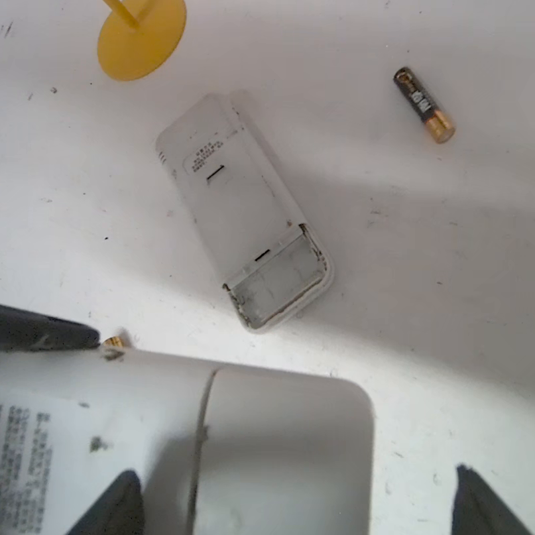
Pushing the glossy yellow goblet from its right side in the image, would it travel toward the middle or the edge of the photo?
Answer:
The edge
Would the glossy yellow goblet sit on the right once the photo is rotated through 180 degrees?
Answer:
Yes
